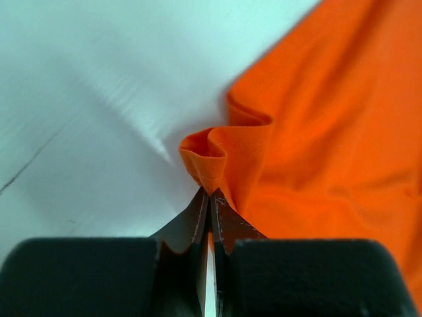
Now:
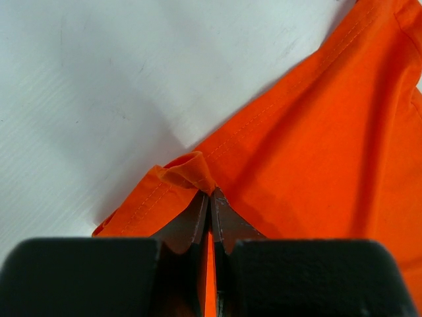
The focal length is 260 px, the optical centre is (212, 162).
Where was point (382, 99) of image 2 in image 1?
out of view
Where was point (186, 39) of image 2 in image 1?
out of view
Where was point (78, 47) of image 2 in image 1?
out of view
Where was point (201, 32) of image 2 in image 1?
out of view
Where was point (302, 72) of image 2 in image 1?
out of view
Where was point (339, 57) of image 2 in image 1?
out of view
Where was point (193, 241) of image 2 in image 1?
on the gripper
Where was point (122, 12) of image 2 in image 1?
out of view
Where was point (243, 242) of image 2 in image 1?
on the gripper
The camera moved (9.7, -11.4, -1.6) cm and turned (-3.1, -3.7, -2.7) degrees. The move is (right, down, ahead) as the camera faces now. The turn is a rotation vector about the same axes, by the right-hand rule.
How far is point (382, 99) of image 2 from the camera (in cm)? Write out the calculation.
Same point in image 1: out of view, so can't triangulate
Depth by eye ≈ 22.4 cm
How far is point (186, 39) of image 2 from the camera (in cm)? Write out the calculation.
Same point in image 1: out of view, so can't triangulate
Depth by eye ≈ 17.5 cm
